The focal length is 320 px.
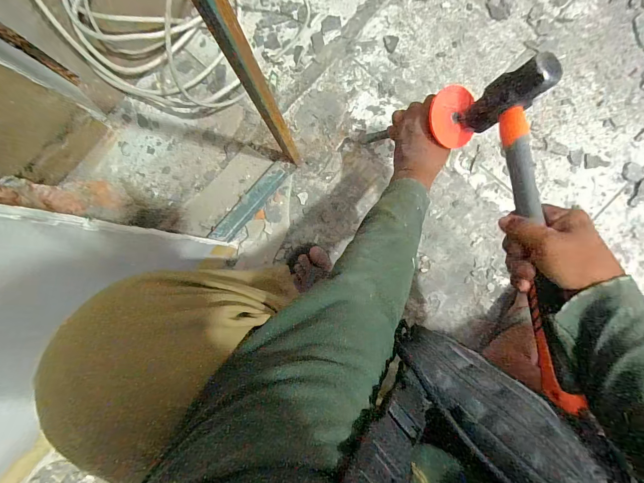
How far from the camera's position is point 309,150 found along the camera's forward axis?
2.124 ft

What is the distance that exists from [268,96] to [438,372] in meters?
0.341

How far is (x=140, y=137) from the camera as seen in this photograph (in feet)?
2.284

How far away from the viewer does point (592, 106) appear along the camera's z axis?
1.964 feet

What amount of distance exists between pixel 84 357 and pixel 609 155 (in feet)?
2.675

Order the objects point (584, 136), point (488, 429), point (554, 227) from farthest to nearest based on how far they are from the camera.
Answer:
point (584, 136), point (554, 227), point (488, 429)

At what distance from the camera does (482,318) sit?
0.595m

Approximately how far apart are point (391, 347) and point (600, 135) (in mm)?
613

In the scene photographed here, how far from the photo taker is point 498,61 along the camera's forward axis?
2.022 feet

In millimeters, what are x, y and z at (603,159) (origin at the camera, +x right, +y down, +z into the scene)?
(517, -151, 589)

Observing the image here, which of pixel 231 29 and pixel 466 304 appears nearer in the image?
pixel 231 29

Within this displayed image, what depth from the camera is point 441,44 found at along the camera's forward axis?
24.95 inches

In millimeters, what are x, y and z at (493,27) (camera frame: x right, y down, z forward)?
(331, -415, 620)

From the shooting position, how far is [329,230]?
0.642 metres

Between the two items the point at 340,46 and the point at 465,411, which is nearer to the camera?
the point at 465,411

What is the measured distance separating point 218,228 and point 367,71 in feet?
1.427

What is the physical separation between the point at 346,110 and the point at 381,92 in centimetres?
7.8

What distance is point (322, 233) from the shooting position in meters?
0.643

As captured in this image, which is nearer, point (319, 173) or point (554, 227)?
point (554, 227)

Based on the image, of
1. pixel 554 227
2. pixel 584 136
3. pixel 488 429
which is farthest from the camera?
pixel 584 136

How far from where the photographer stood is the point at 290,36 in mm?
662

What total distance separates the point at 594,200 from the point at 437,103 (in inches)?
16.13

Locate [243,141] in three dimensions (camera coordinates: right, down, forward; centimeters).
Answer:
(-16.2, -20.8, 66.5)
